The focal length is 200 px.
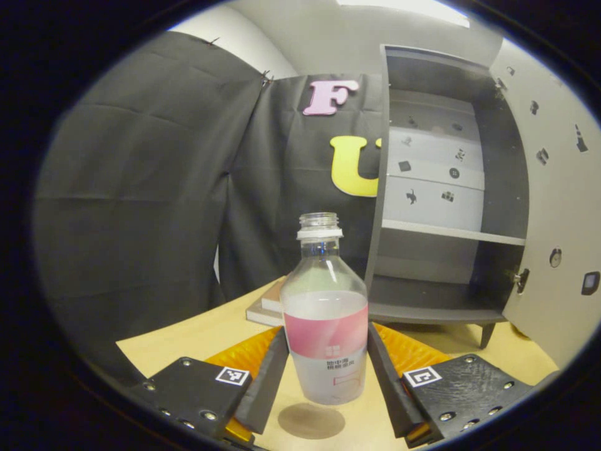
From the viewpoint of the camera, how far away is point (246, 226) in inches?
41.48

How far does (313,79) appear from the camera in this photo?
3.217 ft

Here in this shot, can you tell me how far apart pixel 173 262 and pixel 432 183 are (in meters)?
1.130

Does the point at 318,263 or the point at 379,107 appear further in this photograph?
the point at 379,107

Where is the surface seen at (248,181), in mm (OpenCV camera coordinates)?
(-282, -263, 1029)

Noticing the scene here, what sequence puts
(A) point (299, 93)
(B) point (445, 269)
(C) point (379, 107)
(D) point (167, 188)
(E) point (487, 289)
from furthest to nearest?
(A) point (299, 93) → (C) point (379, 107) → (D) point (167, 188) → (B) point (445, 269) → (E) point (487, 289)

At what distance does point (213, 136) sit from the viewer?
35.50 inches

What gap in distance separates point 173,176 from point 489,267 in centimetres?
124.6

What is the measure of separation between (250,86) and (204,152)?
2.224 ft

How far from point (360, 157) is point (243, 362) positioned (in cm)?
91.8

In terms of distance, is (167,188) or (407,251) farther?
(167,188)

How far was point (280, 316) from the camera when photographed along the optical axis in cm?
49.2

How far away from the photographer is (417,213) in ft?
1.934

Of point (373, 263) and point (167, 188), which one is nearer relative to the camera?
point (373, 263)

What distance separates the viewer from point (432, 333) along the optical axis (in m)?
0.407

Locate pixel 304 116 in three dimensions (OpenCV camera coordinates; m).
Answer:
(0.002, -0.694, 0.968)

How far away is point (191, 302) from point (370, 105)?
149.8 centimetres

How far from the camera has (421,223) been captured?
585mm

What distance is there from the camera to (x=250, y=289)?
3.573 ft

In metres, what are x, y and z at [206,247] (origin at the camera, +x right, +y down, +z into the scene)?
(-0.494, 0.128, 0.963)

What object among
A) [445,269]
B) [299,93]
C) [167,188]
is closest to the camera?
[445,269]

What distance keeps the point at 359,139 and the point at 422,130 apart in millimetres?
325

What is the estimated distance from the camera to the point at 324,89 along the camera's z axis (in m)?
0.940
